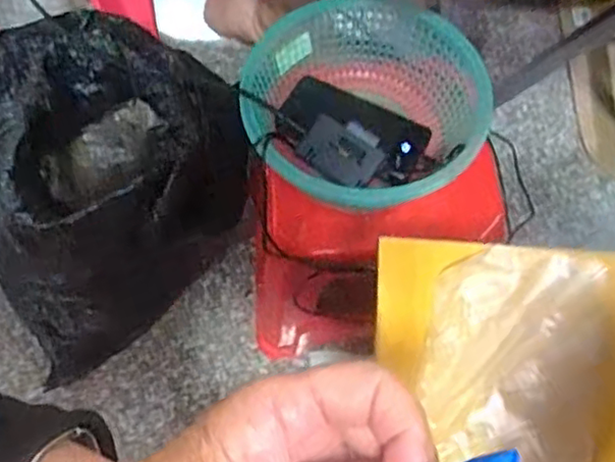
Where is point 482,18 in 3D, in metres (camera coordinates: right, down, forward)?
(0.300, -0.365, 1.141)

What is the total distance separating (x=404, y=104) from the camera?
747 mm

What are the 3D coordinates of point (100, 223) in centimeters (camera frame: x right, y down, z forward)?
(-25.7, -0.9, 81.0)

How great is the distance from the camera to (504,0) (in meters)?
1.149

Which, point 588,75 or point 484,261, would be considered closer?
point 484,261

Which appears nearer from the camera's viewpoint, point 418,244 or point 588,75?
point 418,244

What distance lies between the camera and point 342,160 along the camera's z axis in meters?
0.613

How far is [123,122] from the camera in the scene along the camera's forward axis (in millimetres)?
920

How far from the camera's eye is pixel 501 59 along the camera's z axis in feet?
3.731

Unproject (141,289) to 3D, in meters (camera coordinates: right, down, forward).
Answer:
(-0.221, 0.077, 0.870)

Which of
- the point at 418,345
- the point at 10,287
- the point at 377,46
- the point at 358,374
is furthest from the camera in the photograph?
the point at 10,287

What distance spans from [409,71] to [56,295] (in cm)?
52.6

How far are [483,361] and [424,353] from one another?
35mm

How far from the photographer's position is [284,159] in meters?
0.610

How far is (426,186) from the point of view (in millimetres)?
602

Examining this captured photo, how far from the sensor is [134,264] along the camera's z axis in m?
0.850

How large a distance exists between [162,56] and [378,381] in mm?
654

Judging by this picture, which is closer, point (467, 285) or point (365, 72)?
point (467, 285)

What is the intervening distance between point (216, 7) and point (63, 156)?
36.2cm

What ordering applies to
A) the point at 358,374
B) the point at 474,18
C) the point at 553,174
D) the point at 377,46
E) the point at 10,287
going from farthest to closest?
the point at 474,18, the point at 553,174, the point at 10,287, the point at 377,46, the point at 358,374

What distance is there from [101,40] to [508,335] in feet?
2.013

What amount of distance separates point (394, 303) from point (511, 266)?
0.076 m

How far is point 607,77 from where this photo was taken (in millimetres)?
1120
